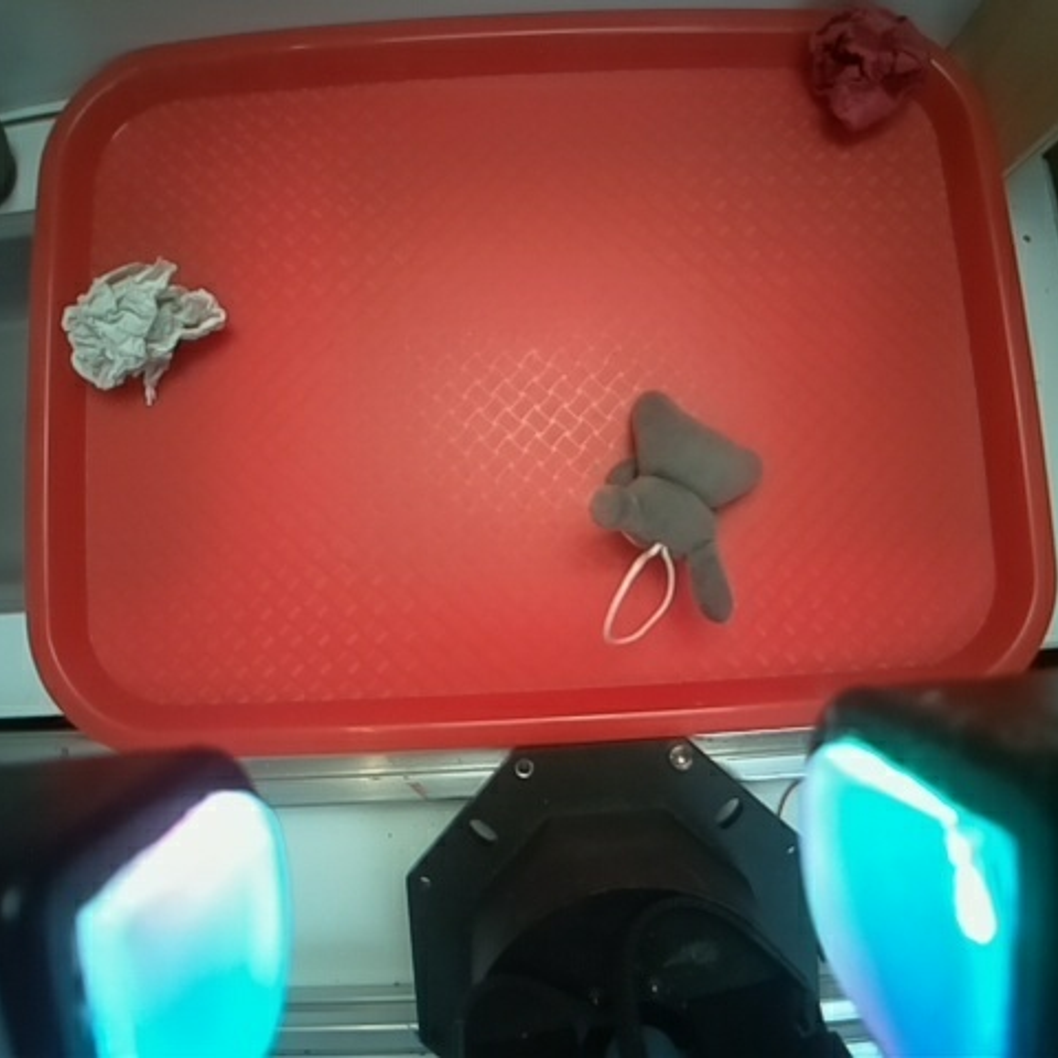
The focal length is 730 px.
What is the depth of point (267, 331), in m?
0.305
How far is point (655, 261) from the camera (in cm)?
31.1
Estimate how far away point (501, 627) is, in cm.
29.6
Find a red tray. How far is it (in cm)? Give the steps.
Location: (523, 664)
Opposite edges: (28, 405), (1028, 355)
Apparent size = sqrt((1028 - 28)**2 + (405 - 355)**2) = 1001 px
True size ~ 42.3 cm
Distance = focal length * true size / apparent size = 730 * 42.3 / 1001 = 30.8 cm
